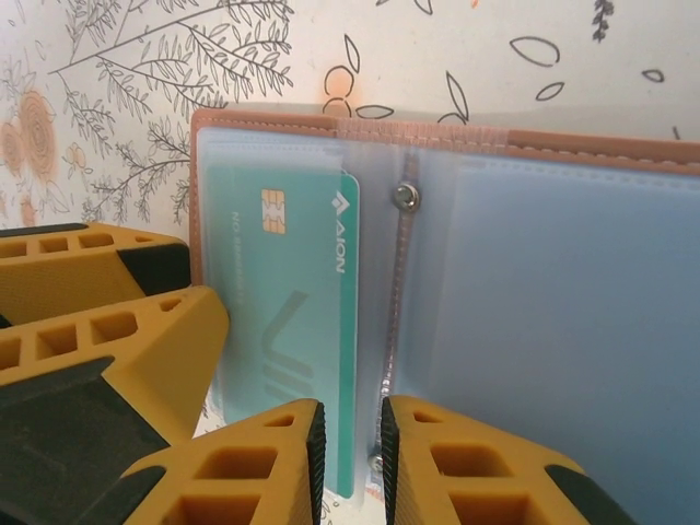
Would pixel (625, 225) be more than 3.1 centimetres from the camera in this shot?
(A) No (B) Yes
=> (B)
Please give distance of pixel (440, 296) from pixel (587, 260).
(A) 6.1 centimetres (B) 3.0 centimetres
=> (B)
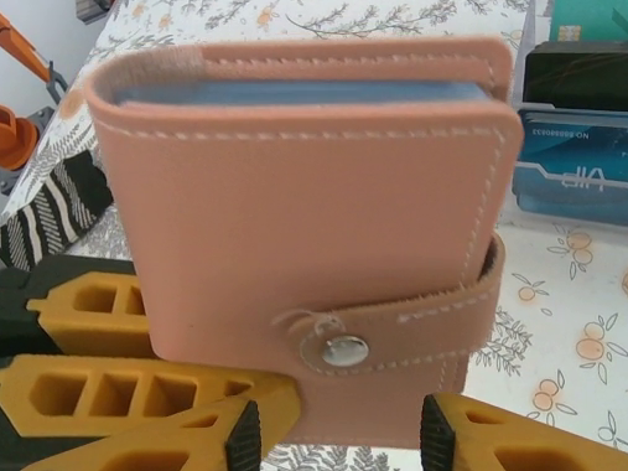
Would the card holder seen at (312, 218) be more than 5 centimetres from the camera in this shot?
(A) Yes (B) No
=> (A)
Please give distance of the card holder seen at (312, 218) from pixel (51, 34).
(A) 8.1 centimetres (B) 33.6 centimetres (C) 68.6 centimetres (D) 16.5 centimetres
=> (C)
